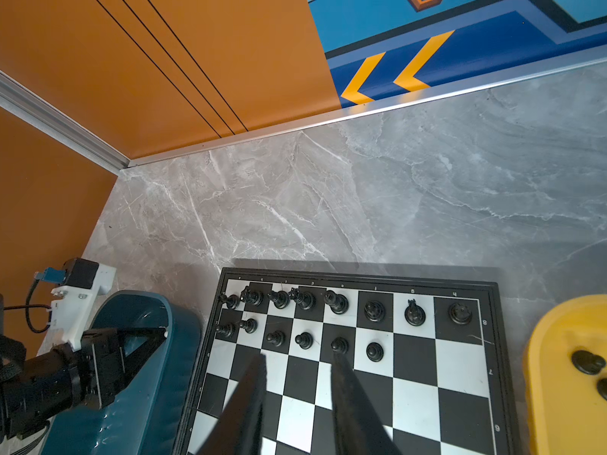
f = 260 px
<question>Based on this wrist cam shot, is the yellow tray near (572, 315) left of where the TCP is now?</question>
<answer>No</answer>
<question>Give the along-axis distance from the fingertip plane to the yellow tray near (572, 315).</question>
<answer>0.066 meters</answer>
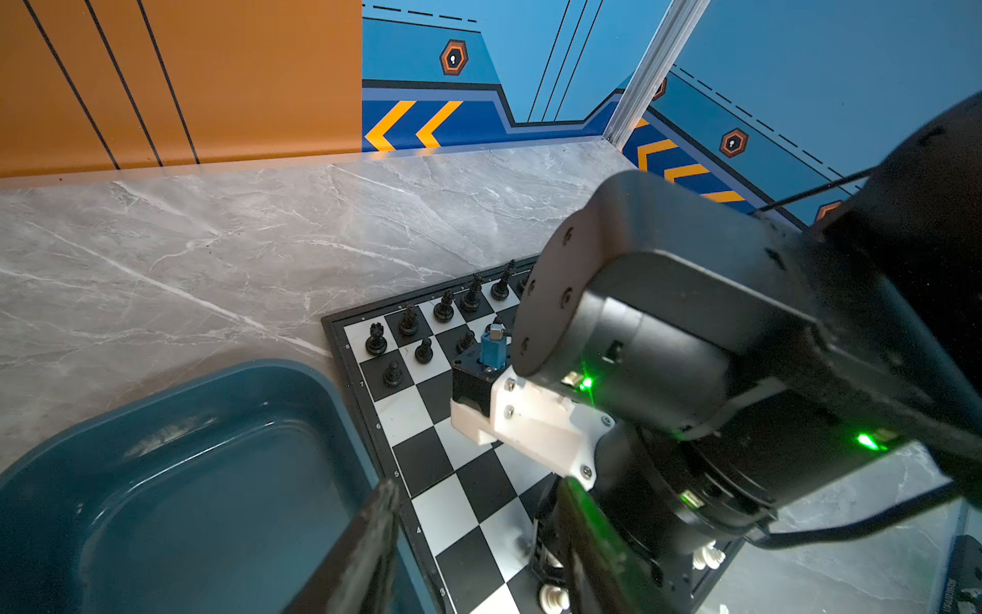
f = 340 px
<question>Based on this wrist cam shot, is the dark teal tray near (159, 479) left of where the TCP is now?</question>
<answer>Yes</answer>
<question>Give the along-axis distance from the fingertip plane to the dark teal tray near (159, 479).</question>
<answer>0.091 meters</answer>
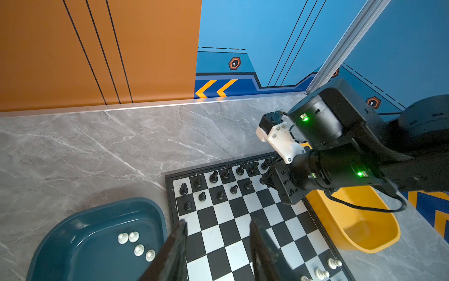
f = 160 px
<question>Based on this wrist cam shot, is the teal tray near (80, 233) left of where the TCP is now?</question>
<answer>Yes</answer>
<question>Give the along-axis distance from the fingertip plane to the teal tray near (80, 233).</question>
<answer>0.108 meters</answer>
